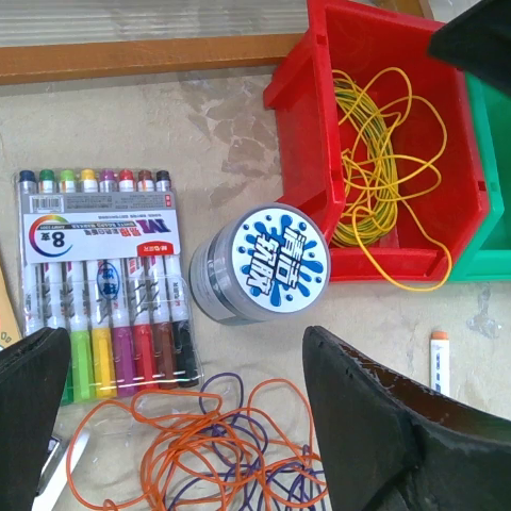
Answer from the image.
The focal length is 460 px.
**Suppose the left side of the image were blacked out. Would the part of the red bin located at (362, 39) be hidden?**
no

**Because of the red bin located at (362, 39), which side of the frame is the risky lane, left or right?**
right

